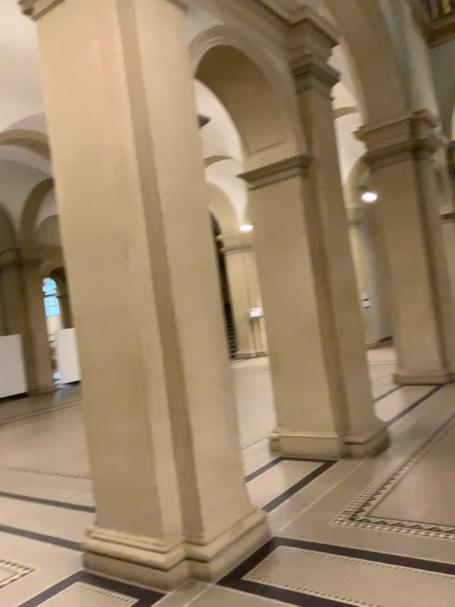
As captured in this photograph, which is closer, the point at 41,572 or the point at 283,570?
the point at 283,570

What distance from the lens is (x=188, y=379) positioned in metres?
3.44

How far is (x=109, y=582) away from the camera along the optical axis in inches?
133

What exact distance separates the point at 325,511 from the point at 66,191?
3.07m

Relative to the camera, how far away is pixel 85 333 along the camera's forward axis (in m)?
3.60

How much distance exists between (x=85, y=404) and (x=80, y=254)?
1.04 m

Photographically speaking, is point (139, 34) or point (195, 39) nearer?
point (139, 34)

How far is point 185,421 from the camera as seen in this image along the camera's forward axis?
3422 mm

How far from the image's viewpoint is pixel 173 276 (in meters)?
3.48

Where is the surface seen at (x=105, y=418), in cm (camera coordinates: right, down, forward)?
(-84, 79, 356)

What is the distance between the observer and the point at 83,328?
11.8 ft

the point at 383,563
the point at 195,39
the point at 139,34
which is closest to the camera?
the point at 383,563

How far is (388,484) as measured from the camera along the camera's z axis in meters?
4.38

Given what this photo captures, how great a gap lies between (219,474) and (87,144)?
7.91ft

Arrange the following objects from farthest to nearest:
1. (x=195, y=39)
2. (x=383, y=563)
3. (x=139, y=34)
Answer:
(x=195, y=39)
(x=139, y=34)
(x=383, y=563)

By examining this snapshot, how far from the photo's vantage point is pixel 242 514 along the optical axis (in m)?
3.62

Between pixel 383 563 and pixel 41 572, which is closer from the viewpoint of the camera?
pixel 383 563

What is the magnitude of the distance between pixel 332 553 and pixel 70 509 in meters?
2.56

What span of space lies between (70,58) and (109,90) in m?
0.45

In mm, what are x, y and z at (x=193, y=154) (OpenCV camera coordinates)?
(-245, -1059, 3701)

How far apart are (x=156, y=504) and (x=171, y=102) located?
271 cm

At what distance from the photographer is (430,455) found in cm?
493

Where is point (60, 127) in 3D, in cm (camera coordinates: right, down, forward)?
(-118, -125, 369)
